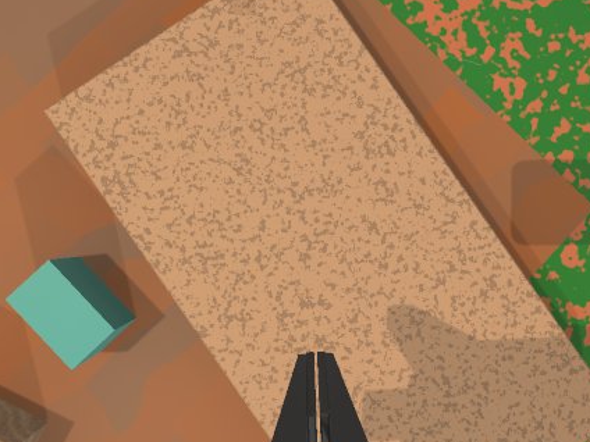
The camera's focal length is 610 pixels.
Which is at less depth: the block at pixel (71, 309) or point (578, 124)?
The block at pixel (71, 309)
What distance separates the box at pixel (326, 232) from the camera (cm)?
Approx. 25.6 cm
depth of point (436, 321)
Report lengths in cm.
Approx. 25.6 cm
What's the distance from my viewpoint to point (400, 252) (cm)?
Approx. 25.7 cm
Find the distance between point (3, 178) and the camera. Report lengths in cm.
Approx. 28.3 cm
Is point (50, 341) out past 50 cm from the camera? (Y/N)
N
If you measured straight from the box at pixel (326, 232) to the block at pixel (71, 309) with a ruler, what would you get (cm)?
Approx. 10.7 cm
